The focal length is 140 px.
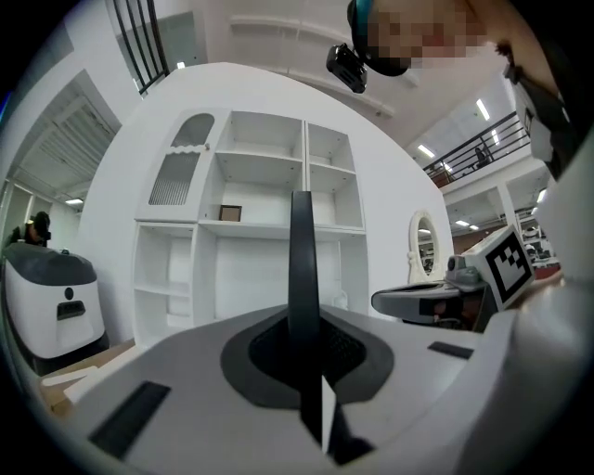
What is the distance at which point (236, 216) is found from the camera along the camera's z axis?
689mm

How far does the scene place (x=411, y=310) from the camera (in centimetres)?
12.0

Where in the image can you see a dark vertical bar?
(302, 270)

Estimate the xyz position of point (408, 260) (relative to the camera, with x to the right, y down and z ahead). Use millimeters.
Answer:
(923, 192, 1005)

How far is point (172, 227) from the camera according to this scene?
0.419m

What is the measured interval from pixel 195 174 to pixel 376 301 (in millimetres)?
656

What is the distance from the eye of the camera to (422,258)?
3.761ft

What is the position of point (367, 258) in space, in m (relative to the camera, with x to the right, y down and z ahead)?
(0.302, 0.093, 0.590)

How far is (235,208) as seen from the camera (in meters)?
0.694

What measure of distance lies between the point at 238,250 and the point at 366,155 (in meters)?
1.236

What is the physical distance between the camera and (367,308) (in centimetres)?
55.6

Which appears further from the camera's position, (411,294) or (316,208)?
(316,208)

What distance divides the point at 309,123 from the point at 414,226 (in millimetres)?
1159

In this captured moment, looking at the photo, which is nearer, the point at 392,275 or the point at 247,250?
the point at 247,250

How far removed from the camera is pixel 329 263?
807 millimetres

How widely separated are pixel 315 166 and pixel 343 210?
0.292 m

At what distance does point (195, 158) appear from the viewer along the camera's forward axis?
45.1 cm

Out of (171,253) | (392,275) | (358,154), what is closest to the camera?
(171,253)
